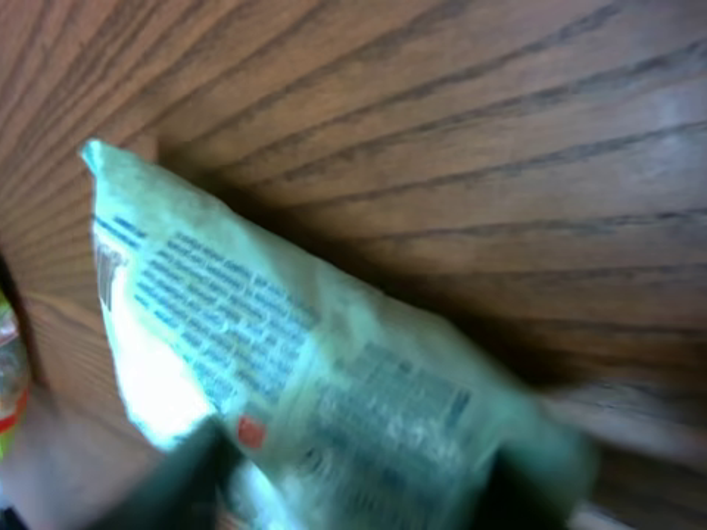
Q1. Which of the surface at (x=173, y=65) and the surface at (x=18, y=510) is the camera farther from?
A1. surface at (x=18, y=510)

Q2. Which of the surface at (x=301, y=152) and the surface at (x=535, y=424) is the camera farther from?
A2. surface at (x=301, y=152)

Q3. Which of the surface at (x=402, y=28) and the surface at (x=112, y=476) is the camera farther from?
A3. surface at (x=112, y=476)

